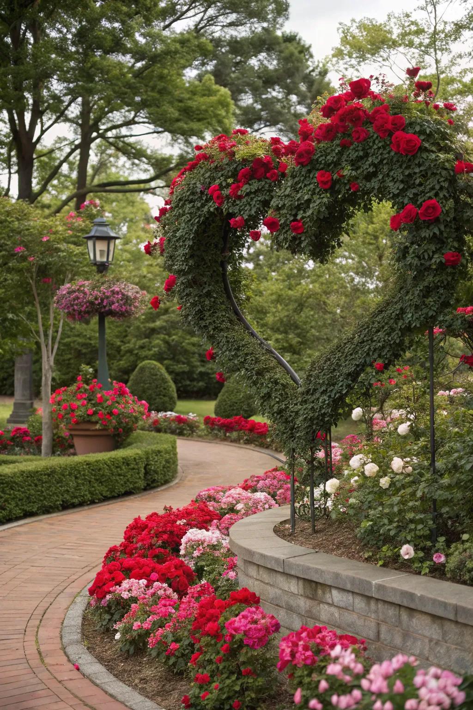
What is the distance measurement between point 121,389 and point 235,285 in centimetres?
569

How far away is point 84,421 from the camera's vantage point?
10.3 meters

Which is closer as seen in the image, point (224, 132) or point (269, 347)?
point (269, 347)

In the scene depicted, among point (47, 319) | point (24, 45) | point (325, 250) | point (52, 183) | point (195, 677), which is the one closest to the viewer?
point (195, 677)

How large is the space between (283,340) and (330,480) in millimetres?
11537

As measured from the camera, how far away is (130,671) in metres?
3.94

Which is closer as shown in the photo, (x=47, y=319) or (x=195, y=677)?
(x=195, y=677)

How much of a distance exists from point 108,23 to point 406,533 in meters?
16.7

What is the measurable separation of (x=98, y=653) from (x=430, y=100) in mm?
3883

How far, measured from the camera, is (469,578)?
3078mm

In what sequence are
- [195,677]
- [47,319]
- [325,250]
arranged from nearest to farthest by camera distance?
1. [195,677]
2. [325,250]
3. [47,319]

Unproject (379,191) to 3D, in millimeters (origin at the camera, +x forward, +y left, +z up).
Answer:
(3795, -806, 923)

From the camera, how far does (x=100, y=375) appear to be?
35.0 feet

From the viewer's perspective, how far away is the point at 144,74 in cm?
1758

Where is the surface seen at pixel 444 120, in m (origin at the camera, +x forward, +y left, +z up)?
(3.76, -1.16, 1.31)

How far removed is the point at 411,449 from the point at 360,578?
4.10 feet

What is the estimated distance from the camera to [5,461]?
911cm

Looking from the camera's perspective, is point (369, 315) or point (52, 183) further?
point (52, 183)

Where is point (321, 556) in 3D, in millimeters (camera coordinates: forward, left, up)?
(3701, -466, -1108)

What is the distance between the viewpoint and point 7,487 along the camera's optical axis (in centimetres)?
773

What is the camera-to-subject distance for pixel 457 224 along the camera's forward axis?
3641mm

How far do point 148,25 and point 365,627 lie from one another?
17689mm

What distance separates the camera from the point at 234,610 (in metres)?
3.56
